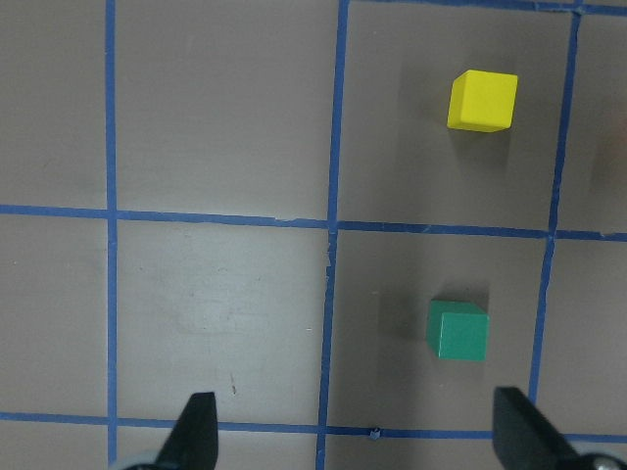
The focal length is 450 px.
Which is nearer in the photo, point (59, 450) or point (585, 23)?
point (585, 23)

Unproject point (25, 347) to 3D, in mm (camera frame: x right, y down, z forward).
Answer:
(-324, 123, 506)

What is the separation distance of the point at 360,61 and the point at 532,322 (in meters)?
0.344

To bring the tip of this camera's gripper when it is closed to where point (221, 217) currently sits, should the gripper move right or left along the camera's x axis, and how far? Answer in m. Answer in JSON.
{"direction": "left", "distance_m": 0.114}

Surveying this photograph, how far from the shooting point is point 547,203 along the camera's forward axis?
0.495m

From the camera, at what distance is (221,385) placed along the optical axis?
20.24 inches

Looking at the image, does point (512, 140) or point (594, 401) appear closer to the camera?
point (512, 140)

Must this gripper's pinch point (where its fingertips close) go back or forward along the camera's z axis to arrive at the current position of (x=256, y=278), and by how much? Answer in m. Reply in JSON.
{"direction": "forward", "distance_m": 0.340}

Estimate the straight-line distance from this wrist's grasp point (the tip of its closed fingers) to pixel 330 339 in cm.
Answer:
35.4

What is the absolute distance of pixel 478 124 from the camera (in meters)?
0.440

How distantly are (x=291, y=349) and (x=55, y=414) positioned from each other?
0.280m

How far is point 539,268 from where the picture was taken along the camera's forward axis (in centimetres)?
50.3

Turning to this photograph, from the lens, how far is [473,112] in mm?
434

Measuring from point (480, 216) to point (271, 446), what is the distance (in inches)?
13.81

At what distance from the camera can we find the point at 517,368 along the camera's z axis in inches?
20.34

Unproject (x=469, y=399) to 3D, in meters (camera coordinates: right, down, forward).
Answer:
(0.176, 0.187, 0.520)

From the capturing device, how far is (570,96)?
1.579 ft

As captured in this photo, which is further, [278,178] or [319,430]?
[319,430]

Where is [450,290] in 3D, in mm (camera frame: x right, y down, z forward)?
(149, 59, 505)

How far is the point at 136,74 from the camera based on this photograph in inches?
18.59

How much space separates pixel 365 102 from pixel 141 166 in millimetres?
248

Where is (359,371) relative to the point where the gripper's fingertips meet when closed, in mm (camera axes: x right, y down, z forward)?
(36, 95, 354)

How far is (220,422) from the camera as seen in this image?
0.519 meters

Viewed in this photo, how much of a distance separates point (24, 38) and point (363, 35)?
0.350 meters

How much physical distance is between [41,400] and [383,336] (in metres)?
0.394
